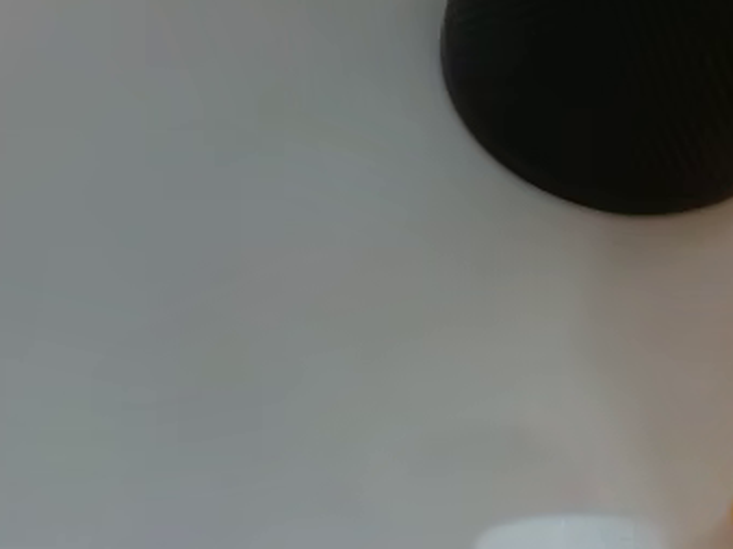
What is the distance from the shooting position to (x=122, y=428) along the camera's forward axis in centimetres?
24.5

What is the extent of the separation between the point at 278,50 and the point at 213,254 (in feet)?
0.167

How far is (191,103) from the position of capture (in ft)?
0.912

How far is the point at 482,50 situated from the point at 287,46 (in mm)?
49

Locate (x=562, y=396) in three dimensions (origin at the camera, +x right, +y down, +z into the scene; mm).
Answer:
(38, 24, 256)

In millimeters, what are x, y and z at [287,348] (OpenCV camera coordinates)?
(-15, 14, 255)

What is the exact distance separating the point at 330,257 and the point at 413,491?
0.168 feet

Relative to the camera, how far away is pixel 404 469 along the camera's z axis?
0.246 meters

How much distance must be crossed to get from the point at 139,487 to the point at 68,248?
5.2 cm

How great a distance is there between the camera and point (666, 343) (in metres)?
0.263

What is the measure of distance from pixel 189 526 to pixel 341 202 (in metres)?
0.074

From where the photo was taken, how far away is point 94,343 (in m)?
0.252

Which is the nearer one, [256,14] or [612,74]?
[612,74]

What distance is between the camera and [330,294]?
26.1cm

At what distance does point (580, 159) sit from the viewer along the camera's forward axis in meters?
0.262

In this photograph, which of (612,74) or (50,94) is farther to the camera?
(50,94)

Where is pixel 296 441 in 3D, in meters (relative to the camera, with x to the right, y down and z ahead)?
(-0.013, 0.032, 0.247)

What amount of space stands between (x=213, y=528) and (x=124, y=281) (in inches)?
2.11

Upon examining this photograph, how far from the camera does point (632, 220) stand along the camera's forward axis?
0.901 feet

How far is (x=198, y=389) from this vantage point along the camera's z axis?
250 millimetres
